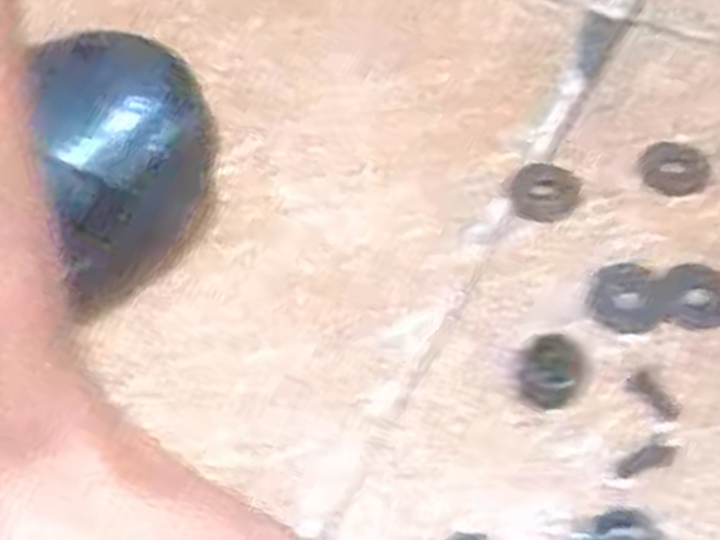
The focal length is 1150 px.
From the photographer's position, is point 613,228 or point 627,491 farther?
point 613,228

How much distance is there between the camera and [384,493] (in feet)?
1.264

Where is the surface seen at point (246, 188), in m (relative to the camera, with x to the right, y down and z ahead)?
(-0.046, -0.033, 0.468)

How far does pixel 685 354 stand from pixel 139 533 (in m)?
0.226

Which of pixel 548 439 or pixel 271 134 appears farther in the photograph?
pixel 271 134

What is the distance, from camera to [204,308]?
0.432 m

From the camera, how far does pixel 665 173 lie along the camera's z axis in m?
0.460

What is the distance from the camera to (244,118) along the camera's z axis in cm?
49.0

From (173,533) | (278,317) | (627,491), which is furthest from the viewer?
(278,317)

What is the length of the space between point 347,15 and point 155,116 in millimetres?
139

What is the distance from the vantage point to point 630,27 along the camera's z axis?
0.517m

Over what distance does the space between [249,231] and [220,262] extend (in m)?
0.019

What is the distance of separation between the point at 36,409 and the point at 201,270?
0.647 ft

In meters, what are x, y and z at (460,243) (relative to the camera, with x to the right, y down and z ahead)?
(0.039, -0.010, 0.446)

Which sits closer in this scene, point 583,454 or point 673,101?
point 583,454

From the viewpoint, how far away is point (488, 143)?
0.477 meters

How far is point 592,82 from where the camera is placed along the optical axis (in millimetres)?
496

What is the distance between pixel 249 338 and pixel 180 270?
1.68 inches

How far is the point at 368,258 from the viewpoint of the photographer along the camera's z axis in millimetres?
445

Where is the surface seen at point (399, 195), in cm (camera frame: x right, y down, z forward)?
(1.6, -3.0, 46.3)

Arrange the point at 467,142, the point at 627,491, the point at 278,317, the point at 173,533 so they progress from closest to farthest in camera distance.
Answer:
1. the point at 173,533
2. the point at 627,491
3. the point at 278,317
4. the point at 467,142

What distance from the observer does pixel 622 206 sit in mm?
451

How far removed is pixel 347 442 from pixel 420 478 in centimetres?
2.9
